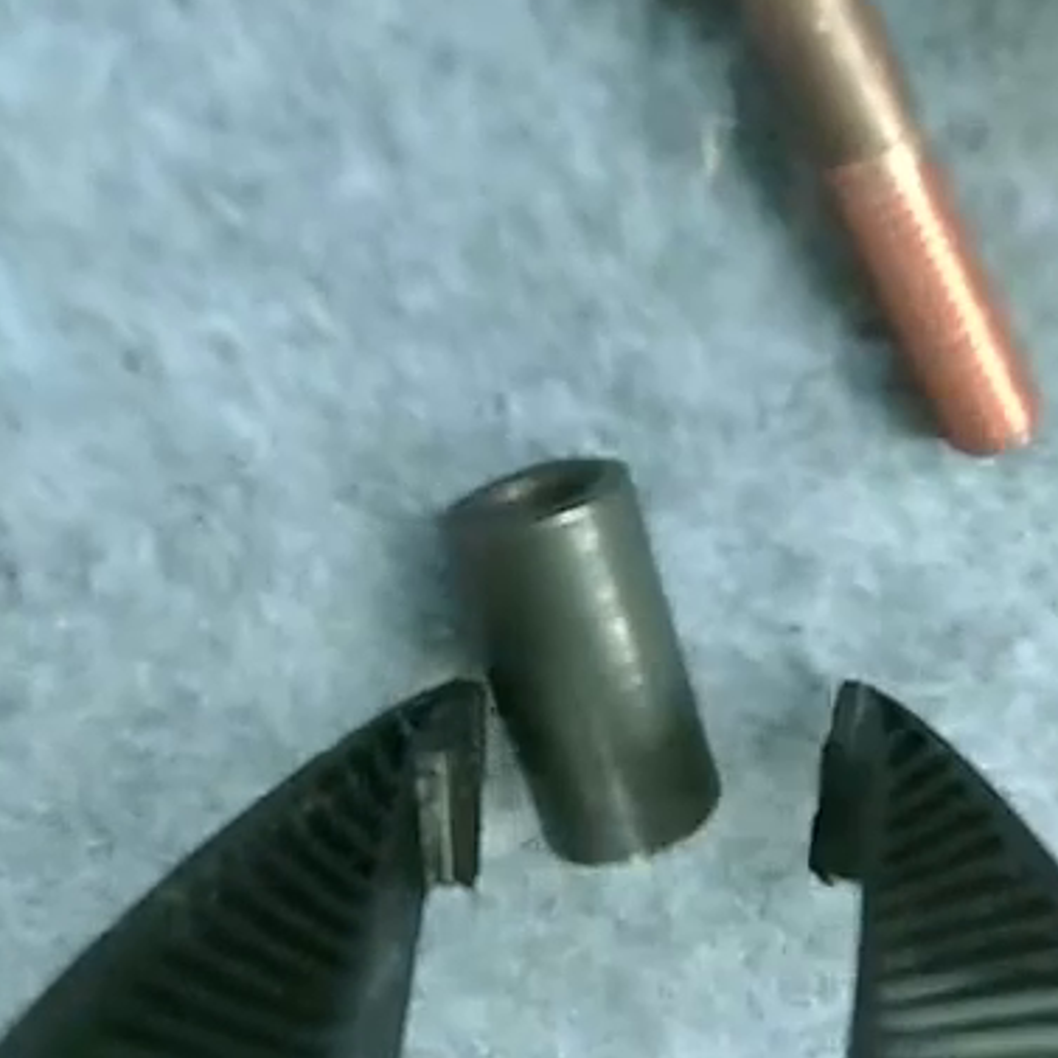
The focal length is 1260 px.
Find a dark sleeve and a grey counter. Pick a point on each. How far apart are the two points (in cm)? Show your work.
Dark sleeve: pixel (585, 660), depth ~ 10.8 cm
Grey counter: pixel (1, 234), depth ~ 11.4 cm
Difference across the image ~ 6.4 cm
Depth difference = 11.4 - 10.8 = 0.6 cm
Total distance = sqrt(difference across the image**2 + depth difference**2) = sqrt(6.4**2 + 0.6**2) = 6.4 cm
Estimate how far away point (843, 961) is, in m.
0.136
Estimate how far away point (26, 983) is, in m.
0.138
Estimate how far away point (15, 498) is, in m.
0.121
